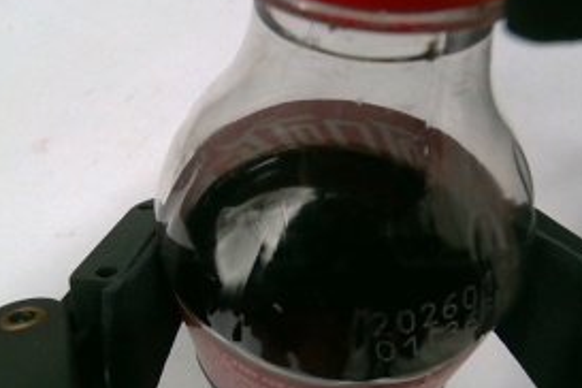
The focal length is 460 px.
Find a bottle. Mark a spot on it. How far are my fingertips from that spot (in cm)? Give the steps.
Where the fingertips would meet: pixel (337, 230), depth ≈ 11.2 cm
Bottle: pixel (344, 199), depth ≈ 6.4 cm
Forward = object depth - fingertip depth = 6.4 - 11.2 = -4.8 cm
Right of the fingertips ≈ -0.3 cm
Down from the fingertips ≈ -0.5 cm
Distance = sqrt(forward^2 + right^2 + down^2) = sqrt((-4.8)^2 + (-0.3)^2 + (-0.5)^2) = 4.8 cm
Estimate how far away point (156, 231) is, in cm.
8.9
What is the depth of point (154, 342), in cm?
8.6
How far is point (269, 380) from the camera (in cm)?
7.4
